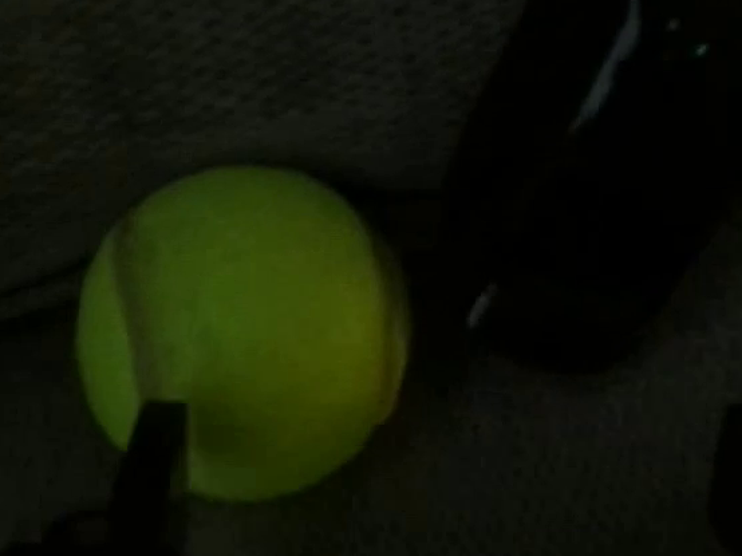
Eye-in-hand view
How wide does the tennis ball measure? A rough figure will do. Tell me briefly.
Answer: 58 mm
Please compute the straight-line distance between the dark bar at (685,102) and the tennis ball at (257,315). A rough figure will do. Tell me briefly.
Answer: The distance is about 75 mm.
